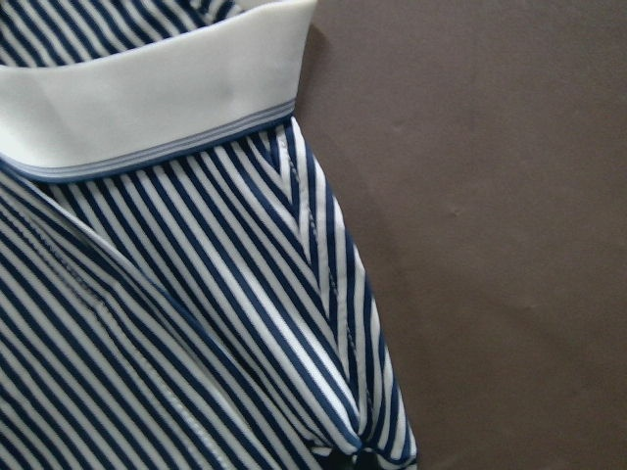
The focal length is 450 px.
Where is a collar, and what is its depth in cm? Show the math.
Pixel: (179, 95)
Edges: (148, 44), (178, 155)
Apparent span = sqrt((178 - 148)**2 + (155 - 44)**2) = 115 px
True span ~ 4.0 cm
Distance from the camera = focal length * true span / apparent span = 450 * 4.0 / 115 = 15.7 cm
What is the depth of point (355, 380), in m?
0.149
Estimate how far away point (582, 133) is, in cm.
15.2
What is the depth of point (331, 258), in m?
0.150
